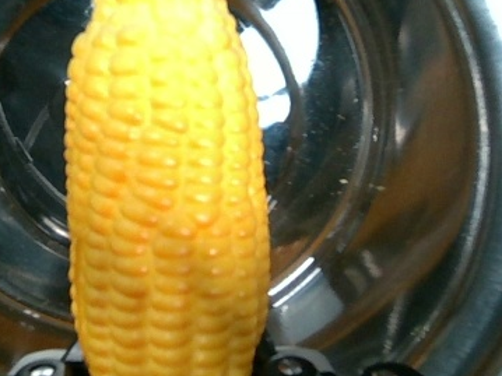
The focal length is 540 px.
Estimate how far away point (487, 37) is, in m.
0.138
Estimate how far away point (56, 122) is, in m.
0.209
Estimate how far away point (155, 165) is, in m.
0.100
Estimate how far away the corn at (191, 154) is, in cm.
10.7
